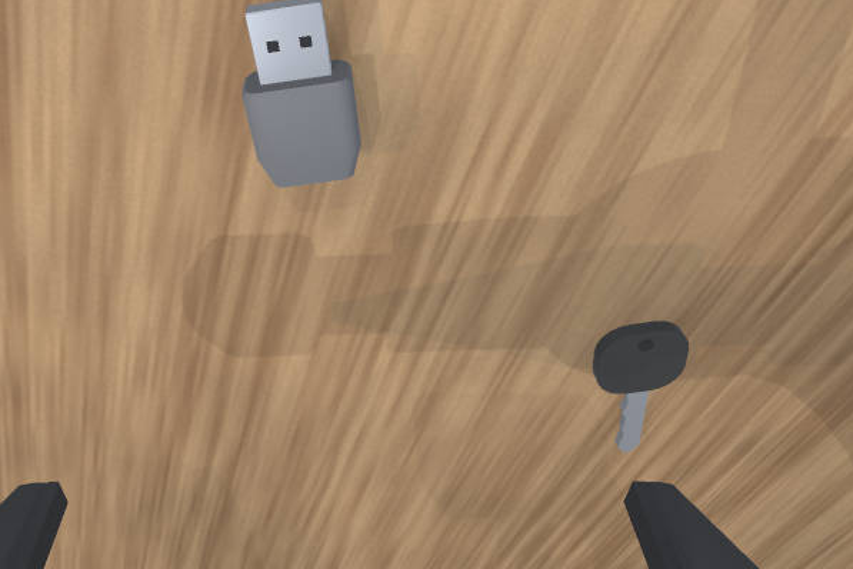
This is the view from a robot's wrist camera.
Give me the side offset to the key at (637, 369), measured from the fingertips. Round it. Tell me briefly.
0.07m right or so.
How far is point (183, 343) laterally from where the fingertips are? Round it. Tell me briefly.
About 0.04m left, I think.
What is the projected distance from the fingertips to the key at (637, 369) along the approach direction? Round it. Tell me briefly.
That'd be 0.04m.
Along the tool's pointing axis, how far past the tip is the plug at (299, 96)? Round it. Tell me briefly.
0.03m from the fingertips.
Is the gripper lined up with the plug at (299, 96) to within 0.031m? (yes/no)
No
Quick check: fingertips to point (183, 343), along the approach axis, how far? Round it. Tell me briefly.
Point (183, 343) is 0.04m ahead.
